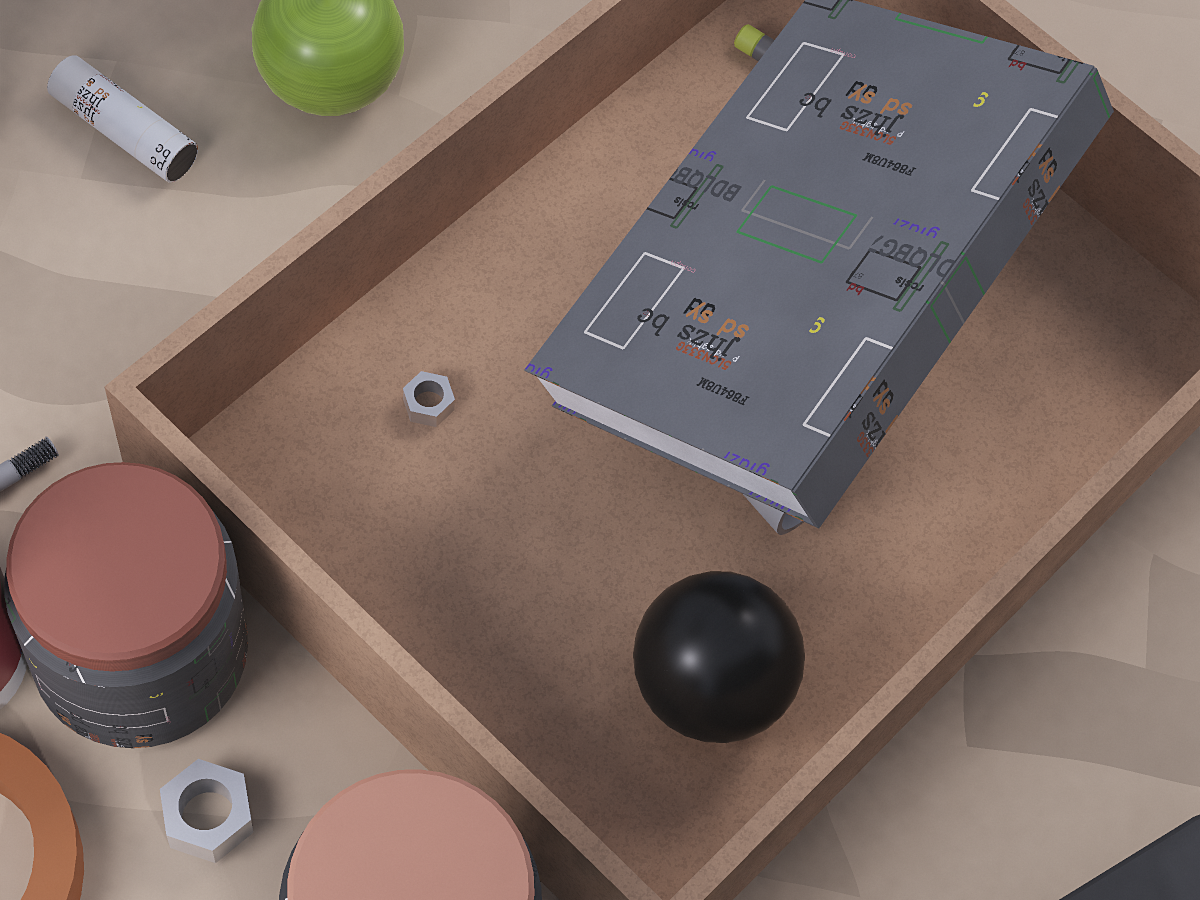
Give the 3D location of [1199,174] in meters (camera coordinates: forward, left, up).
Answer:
(1.001, -0.250, 0.115)

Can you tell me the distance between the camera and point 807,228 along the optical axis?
0.922 metres

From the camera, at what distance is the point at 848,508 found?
100.2cm

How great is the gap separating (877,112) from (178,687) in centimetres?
34.8

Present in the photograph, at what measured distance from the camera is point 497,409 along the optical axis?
1.010 meters

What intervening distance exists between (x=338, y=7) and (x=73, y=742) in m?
0.329

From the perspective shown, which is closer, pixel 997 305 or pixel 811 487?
pixel 811 487

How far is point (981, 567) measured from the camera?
99.4 centimetres

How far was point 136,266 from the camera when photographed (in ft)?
3.380

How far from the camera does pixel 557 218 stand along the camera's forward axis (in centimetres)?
105.3

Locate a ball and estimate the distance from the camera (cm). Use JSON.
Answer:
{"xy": [719, 657], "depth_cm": 90.0}

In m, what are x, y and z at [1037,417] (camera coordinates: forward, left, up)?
(1.027, -0.187, 0.014)

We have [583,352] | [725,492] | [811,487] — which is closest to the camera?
[811,487]

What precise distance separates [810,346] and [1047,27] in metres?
0.311

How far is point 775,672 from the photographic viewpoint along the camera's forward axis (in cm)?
90.6

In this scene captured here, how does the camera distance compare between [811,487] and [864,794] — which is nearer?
[811,487]

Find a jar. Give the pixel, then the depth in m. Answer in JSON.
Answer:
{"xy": [127, 604], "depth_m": 0.862}

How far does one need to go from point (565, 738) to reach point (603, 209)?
0.246m

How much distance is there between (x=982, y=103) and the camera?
0.920 meters
